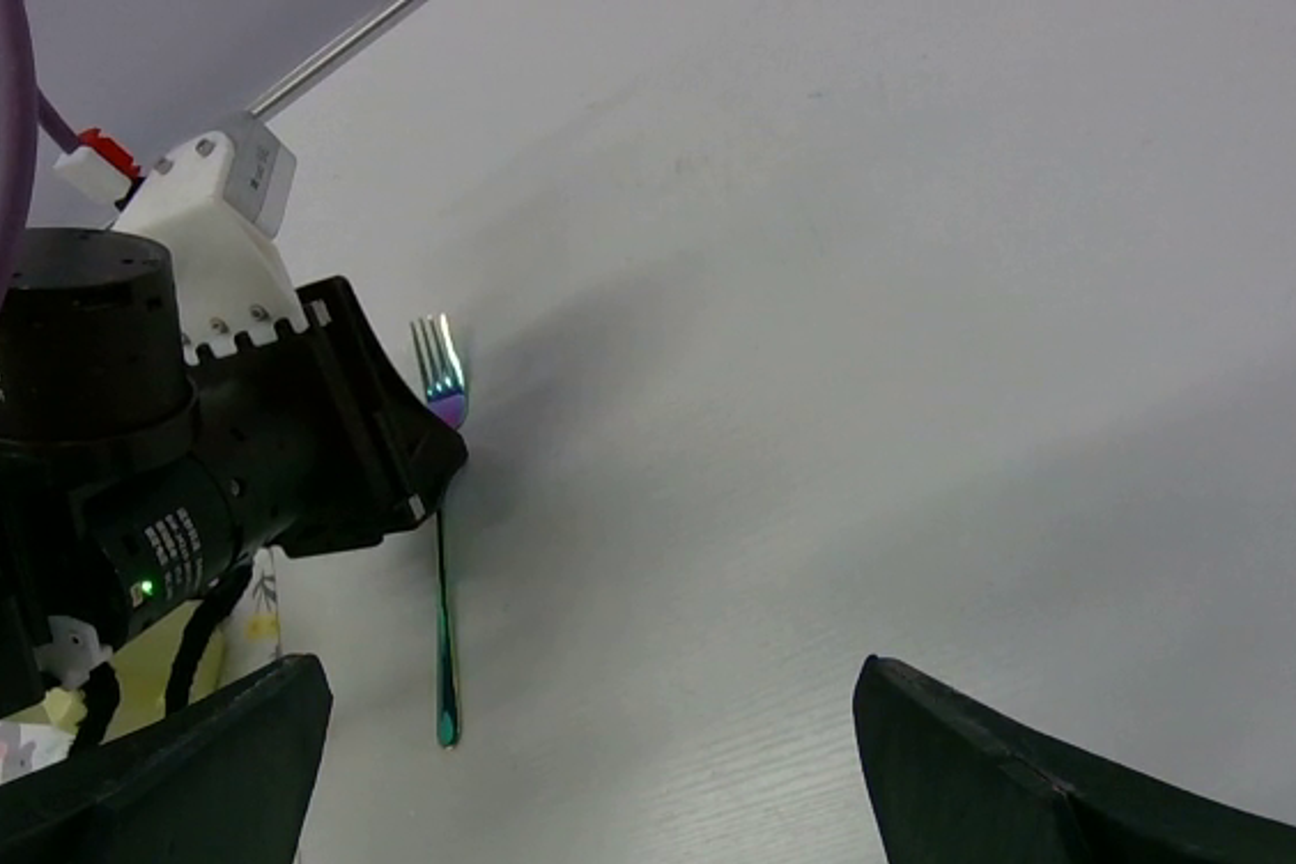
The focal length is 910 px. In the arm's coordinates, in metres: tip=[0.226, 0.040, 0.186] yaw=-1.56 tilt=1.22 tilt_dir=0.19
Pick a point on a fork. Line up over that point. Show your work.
Fork: pixel (446, 391)
Going straight down, the gripper lands at: (846, 766)
Error right in the image ≈ -0.178 m
Error up in the image ≈ 0.188 m
Image right, in the arm's axes = (cos(yaw), sin(yaw)) = (cos(-1.56), sin(-1.56)) = (0.011, -1.000)
Image up, in the arm's axes = (-sin(yaw), cos(yaw)) = (1.000, 0.011)
Move = error right * image right + error up * image up = -0.178 * (0.011, -1.000) + 0.188 * (1.000, 0.011) = (0.186, 0.180) m
New position = tip + move = (0.226, 0.040) + (0.186, 0.180) = (0.412, 0.220) m
Distance to move = sqrt(0.186^2 + 0.180^2) = 0.259 m
Already lined up (within 0.02 m)? 0.259 >= 0.02, so no
